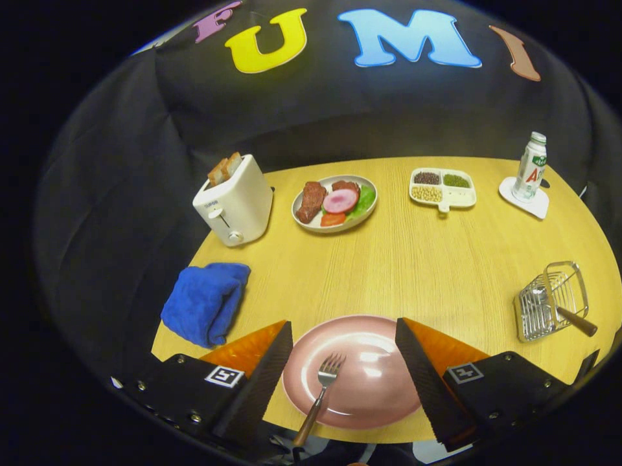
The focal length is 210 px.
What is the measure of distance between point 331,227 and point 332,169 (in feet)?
0.962

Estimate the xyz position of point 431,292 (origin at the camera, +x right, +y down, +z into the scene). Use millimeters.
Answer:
(172, 101, 256)

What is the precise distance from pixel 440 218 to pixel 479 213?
0.095 m

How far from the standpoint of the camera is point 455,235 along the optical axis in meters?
0.310

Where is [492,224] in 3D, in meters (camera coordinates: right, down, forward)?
(0.348, -0.022, 0.292)

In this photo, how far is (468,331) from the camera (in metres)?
0.186

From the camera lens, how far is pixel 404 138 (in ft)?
1.552

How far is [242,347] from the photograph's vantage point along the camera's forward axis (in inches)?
3.91

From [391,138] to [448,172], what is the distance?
18.8 cm

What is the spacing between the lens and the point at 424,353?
0.262 feet

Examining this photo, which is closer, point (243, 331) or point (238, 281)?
point (243, 331)

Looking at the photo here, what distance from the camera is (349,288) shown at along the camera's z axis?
30.9 cm

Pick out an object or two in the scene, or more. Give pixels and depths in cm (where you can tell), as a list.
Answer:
- round wooden table (418, 258): 30.8 cm
- toaster (234, 202): 36.5 cm
- pink plate (372, 394)

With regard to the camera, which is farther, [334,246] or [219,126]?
[219,126]

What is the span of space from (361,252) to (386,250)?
4.3 centimetres

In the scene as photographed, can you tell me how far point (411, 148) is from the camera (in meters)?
0.494

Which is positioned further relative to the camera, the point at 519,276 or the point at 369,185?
the point at 369,185

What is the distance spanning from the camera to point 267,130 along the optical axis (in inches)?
21.40
